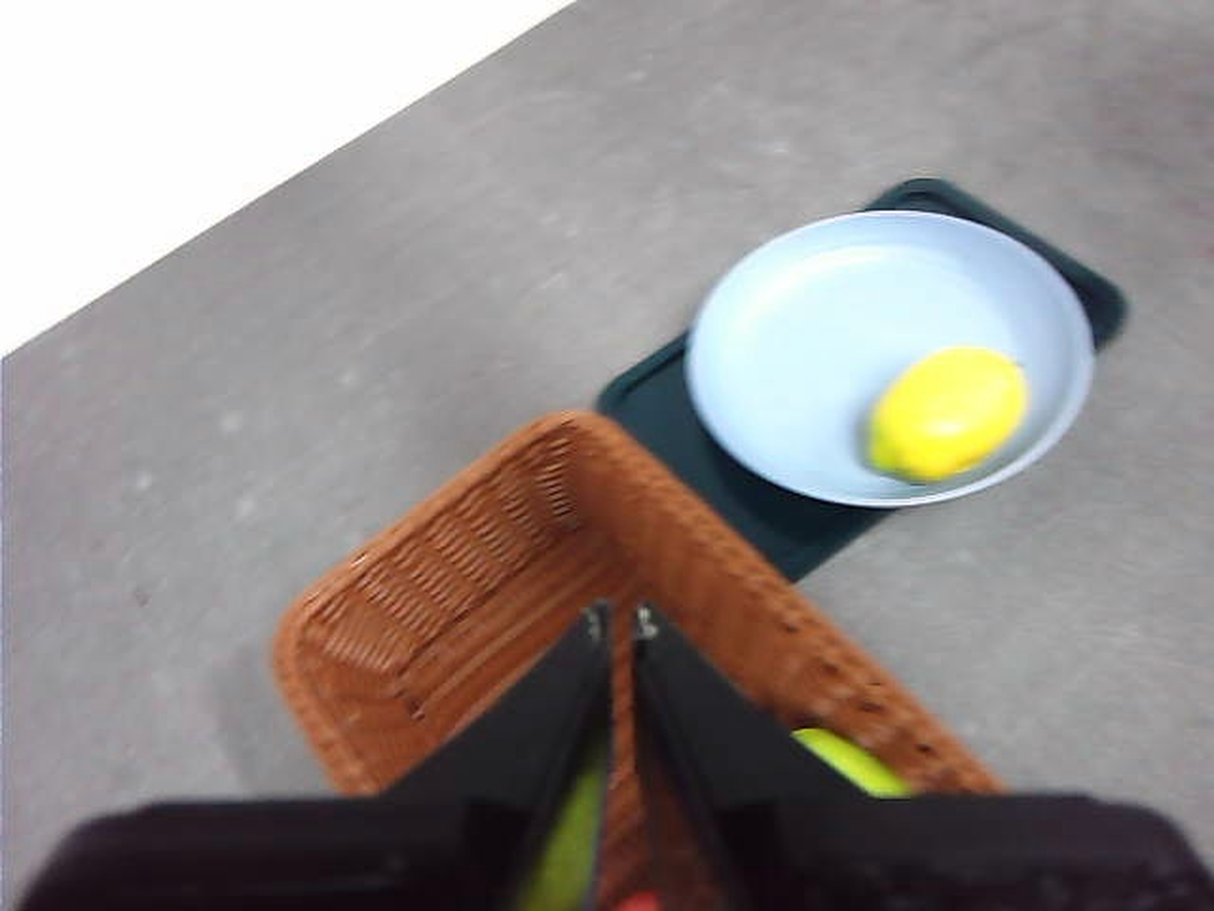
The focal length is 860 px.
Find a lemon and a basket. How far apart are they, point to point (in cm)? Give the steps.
Lemon: at (949, 414), depth: about 40.7 cm
Basket: at (437, 572), depth: about 43.7 cm
Offset across the image: about 26.0 cm
Depth offset = 43.7 - 40.7 = 3.0 cm
Total distance = sqrt(offset across the image^2 + depth offset^2) = sqrt(26.0^2 + 3.0^2) = 26.2 cm
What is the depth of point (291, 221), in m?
0.673
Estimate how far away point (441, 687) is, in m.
0.431
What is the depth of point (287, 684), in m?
0.388
